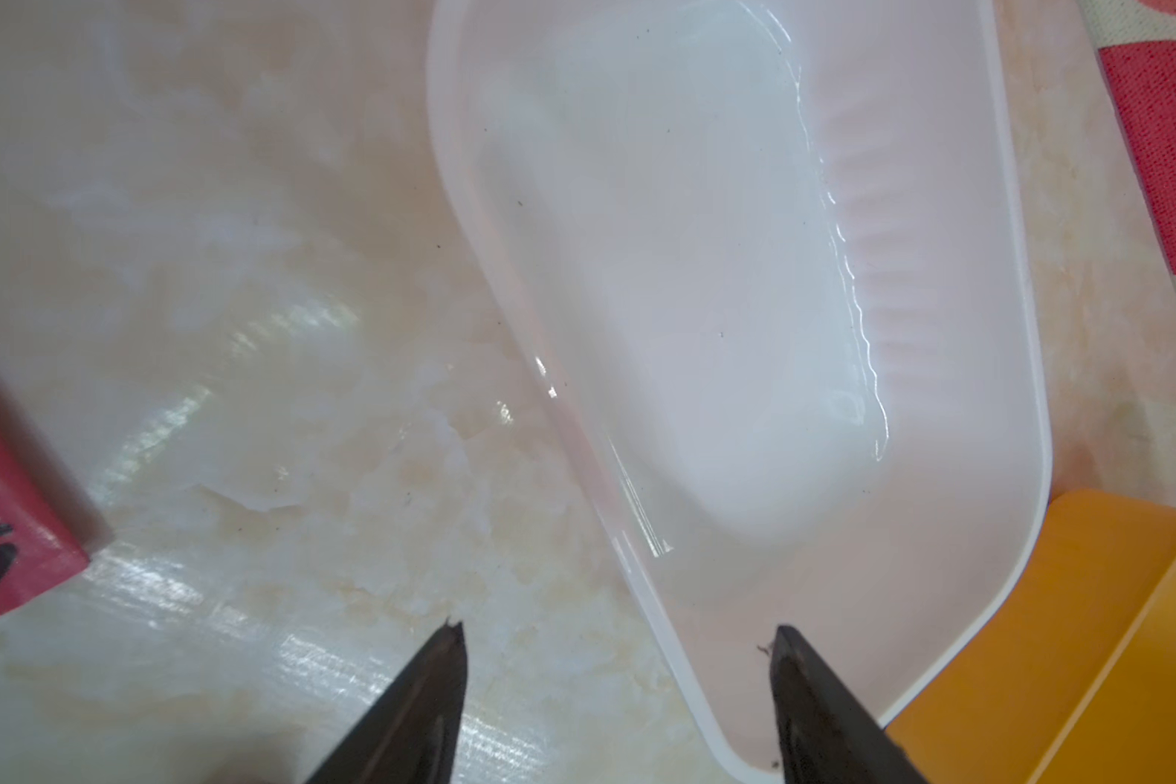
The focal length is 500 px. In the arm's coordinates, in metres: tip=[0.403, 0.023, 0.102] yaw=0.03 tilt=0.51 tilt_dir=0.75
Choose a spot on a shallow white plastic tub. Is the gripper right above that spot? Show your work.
Shallow white plastic tub: pixel (719, 127)
Where the gripper would land: (513, 483)
Error right in the image ≈ 0.082 m
Error up in the image ≈ 0.120 m
Image right, in the arm's axes = (cos(yaw), sin(yaw)) = (cos(0.03), sin(0.03)) = (1.000, 0.030)
Image up, in the arm's axes = (-sin(yaw), cos(yaw)) = (-0.030, 1.000)
Move = error right * image right + error up * image up = 0.082 * (1.000, 0.030) + 0.120 * (-0.030, 1.000) = (0.078, 0.122) m
Goal = tip + move = (0.403, 0.023) + (0.078, 0.122) = (0.481, 0.145) m
Length of the move = sqrt(0.078^2 + 0.122^2) = 0.145 m
Lined up (within 0.02 m)? 0.145 >= 0.02, so no
